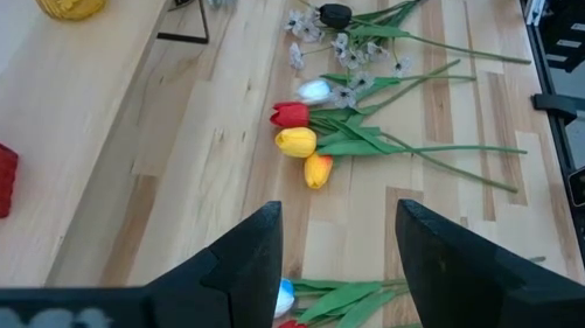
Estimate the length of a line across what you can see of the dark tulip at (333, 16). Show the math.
Real size ≈ 4.4 cm
Endpoints: (320, 16), (350, 16)
Apparent size = 350 - 320 = 30 px
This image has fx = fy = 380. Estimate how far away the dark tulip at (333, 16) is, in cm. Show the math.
Distance from the camera = focal length × real size / apparent size = 380 × 4.4 / 30 = 55.7 cm
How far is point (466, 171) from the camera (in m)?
0.479
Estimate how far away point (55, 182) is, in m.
0.273
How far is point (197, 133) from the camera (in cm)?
47.3
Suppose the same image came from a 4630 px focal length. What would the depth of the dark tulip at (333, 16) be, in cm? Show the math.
Distance from the camera = focal length × real size / apparent size = 4630 × 4.4 / 30 = 679.1 cm
